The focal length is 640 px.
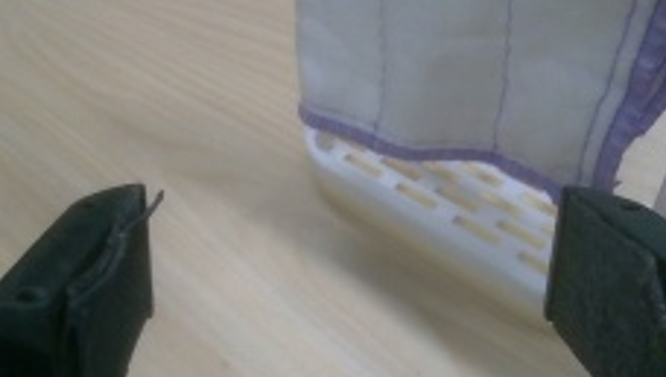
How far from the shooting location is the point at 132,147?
1.152 feet

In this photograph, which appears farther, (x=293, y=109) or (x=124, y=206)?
(x=293, y=109)

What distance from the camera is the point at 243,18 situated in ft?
1.373

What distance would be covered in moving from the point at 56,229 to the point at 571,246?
0.072m

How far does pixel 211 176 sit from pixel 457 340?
0.150 m

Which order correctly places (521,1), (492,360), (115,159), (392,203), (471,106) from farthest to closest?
(115,159), (392,203), (492,360), (471,106), (521,1)

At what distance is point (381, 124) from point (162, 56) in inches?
8.58

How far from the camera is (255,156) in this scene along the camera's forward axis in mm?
337

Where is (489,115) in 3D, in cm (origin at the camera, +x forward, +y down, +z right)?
(21.6, -2.4, 5.2)

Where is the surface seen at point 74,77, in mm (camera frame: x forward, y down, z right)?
(401, -72, -168)

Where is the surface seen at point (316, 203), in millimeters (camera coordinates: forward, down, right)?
(311, 7, -8)

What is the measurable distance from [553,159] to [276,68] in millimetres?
212

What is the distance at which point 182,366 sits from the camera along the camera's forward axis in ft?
0.860

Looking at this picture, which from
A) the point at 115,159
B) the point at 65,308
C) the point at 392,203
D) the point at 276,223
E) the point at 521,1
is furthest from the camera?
the point at 115,159

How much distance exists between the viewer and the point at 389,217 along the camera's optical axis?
11.00 inches

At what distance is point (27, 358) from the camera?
0.211ft

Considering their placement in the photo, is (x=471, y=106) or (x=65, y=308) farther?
(x=471, y=106)

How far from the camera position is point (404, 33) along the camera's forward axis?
20.6 centimetres

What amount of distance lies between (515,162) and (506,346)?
7.7 cm

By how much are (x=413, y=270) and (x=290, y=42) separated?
0.184 m

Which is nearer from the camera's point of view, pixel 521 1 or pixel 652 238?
pixel 652 238

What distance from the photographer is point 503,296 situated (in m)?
0.257

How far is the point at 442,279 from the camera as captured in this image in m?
0.275
